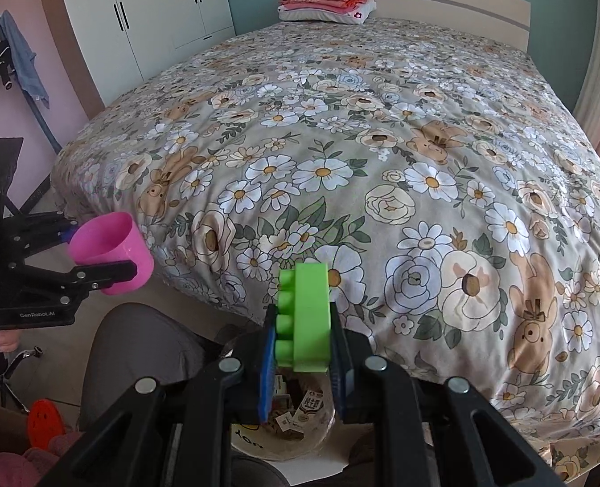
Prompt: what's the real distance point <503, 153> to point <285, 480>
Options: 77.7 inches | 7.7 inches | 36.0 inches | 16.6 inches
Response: 36.0 inches

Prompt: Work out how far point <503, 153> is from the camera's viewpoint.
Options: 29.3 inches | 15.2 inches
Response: 15.2 inches

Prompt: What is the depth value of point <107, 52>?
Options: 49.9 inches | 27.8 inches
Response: 49.9 inches

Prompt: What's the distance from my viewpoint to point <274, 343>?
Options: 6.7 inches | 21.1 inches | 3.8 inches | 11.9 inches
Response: 3.8 inches

